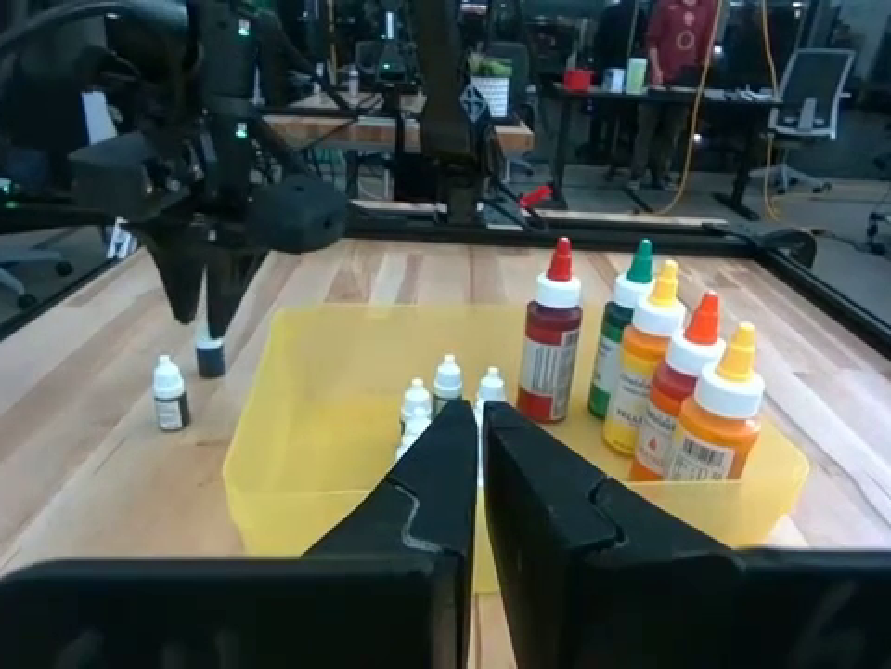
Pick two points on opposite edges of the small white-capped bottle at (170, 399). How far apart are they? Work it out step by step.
Real size: about 4.8 cm
Edge pixels: (163, 355), (175, 430)
Size in the image = sqrt((175 - 163)^2 + (430 - 355)^2) = 76 px
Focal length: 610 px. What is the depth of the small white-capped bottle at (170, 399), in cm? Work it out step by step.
Depth = focal length * real size / size in the image = 610 * 4.8 / 76 = 38.5 cm
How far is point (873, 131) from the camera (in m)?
4.435
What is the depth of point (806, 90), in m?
4.117
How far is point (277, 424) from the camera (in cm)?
35.0
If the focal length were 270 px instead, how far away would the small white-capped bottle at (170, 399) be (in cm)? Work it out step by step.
Depth = focal length * real size / size in the image = 270 * 4.8 / 76 = 17.1 cm
